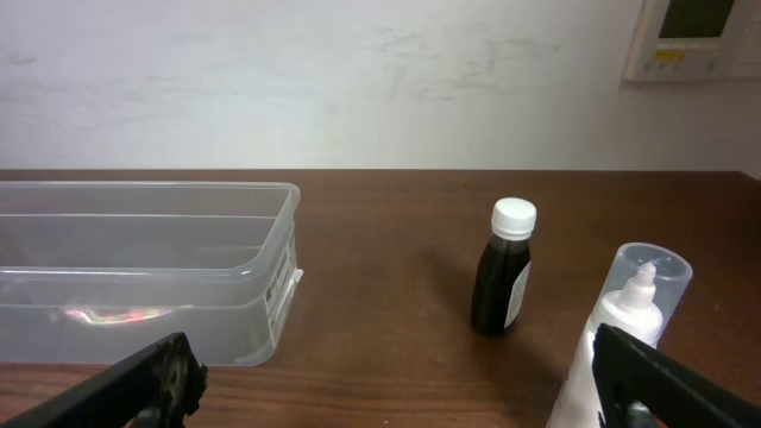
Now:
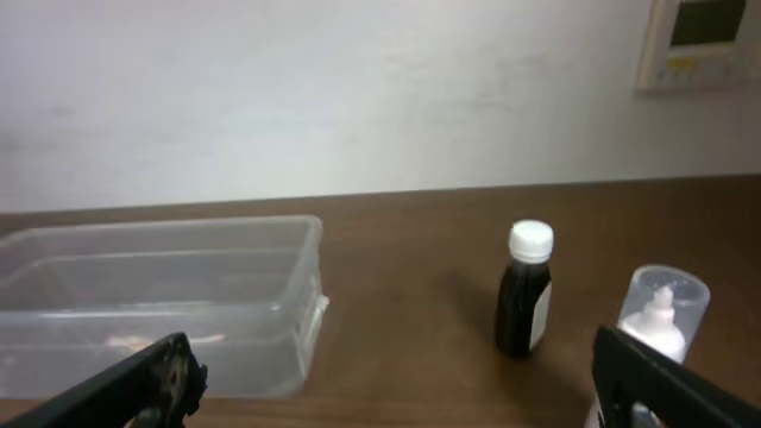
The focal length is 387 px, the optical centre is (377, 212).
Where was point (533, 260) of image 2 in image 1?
[514, 237]
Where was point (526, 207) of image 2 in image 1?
[503, 191]
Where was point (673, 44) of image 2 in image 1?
[662, 36]
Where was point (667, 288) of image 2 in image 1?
[650, 264]
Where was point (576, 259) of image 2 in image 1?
[553, 244]
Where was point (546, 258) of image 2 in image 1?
[528, 236]
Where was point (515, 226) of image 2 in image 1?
[498, 203]
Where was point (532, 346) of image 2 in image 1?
[507, 325]
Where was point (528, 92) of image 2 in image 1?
[516, 75]
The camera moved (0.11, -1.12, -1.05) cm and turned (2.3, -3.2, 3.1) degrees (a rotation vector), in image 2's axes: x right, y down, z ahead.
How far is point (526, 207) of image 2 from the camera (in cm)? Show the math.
In image 1: (503, 191)
Lens distortion: small
Corrected for the turn = (503, 191) rotated by (-2.3, 3.2, -3.1) degrees = (526, 199)
Parallax in y = 199 - 207 = -8 px, too small to triangulate
Depth ≈ 55.7 cm
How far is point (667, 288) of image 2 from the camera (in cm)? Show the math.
In image 1: (650, 264)
Lens distortion: small
Corrected for the turn = (650, 264) rotated by (-2.3, 3.2, -3.1) degrees = (688, 266)
Parallax in y = 266 - 288 = -22 px
Pixels from centre = 266 - 212 = 54 px
Depth = (focal length * move down - pixels from centre * move ahead) / parallax = (387 * (-1.12) - 54 * (-1.05)) / (-22) = (-433.44 - (-56.7)) / (-22) = -376.74 / (-22) = 17.1 cm
